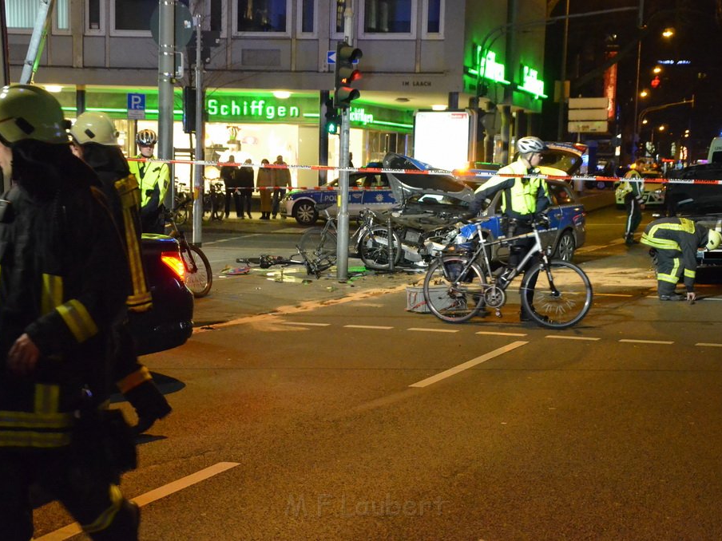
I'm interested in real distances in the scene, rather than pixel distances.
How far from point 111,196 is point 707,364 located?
5574 mm

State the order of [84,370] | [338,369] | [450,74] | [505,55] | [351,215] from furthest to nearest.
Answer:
[505,55] > [450,74] > [351,215] > [338,369] > [84,370]

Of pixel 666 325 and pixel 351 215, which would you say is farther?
pixel 351 215

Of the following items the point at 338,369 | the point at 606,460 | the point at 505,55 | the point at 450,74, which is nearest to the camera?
the point at 606,460

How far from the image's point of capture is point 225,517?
4624mm

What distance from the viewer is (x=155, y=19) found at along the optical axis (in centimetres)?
1520

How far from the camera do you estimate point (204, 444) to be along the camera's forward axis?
5.85 metres

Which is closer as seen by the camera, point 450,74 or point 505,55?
point 450,74

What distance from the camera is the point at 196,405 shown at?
682cm

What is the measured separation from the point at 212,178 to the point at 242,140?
5.51 meters

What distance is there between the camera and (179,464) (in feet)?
17.9

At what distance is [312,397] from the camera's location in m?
7.08

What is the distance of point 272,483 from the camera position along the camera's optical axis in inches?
202

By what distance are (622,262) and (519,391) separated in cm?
1075

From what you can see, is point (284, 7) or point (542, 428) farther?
point (284, 7)

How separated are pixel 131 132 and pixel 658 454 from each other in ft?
102

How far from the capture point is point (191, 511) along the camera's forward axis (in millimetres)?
4711

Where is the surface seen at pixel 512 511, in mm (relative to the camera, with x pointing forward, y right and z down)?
(4735, 734, 1172)

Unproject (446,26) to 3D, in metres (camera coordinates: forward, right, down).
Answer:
(30.75, 2.70, -7.68)

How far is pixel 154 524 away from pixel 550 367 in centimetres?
448

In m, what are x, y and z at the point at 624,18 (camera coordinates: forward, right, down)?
(51.49, 13.93, -13.30)

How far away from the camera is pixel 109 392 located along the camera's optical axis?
133 inches

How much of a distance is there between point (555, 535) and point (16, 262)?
2.68m
